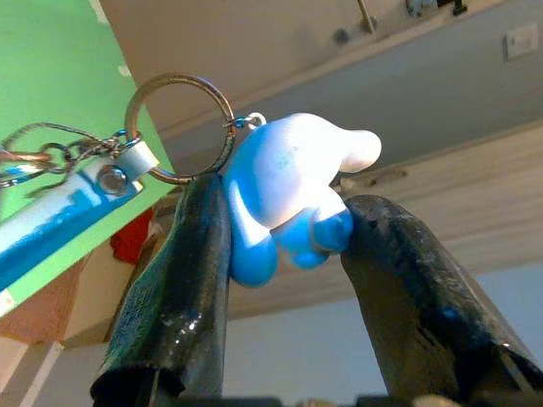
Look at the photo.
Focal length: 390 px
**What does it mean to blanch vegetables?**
Boil briefly, then chill in ice water

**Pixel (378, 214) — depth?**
Around 8.8 cm.

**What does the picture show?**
A gripper with two dark fingers holds a small white and blue figurine keychain in a room.

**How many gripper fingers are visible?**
Two

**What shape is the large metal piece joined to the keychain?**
A round ring

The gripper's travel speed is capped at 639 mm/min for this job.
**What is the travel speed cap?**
639 mm/min

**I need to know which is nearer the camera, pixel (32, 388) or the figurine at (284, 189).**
The figurine at (284, 189).

